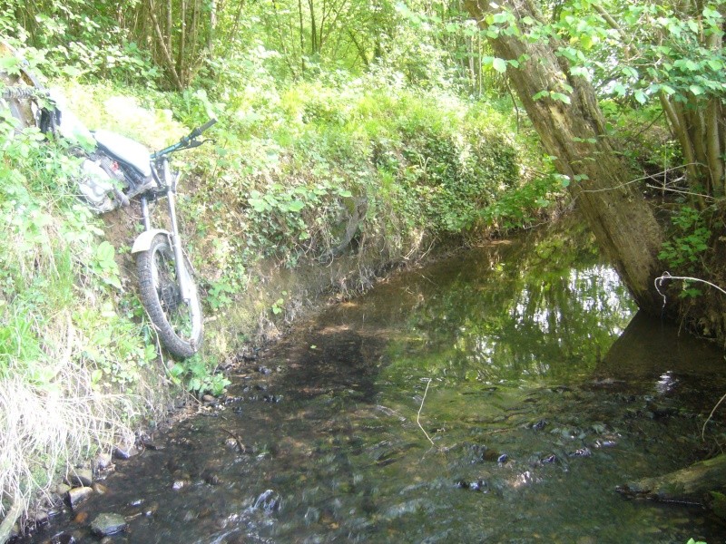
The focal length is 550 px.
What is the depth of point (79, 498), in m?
3.23
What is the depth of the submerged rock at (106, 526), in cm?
302.3
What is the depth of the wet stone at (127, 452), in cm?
364.3
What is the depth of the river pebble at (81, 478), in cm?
333.8
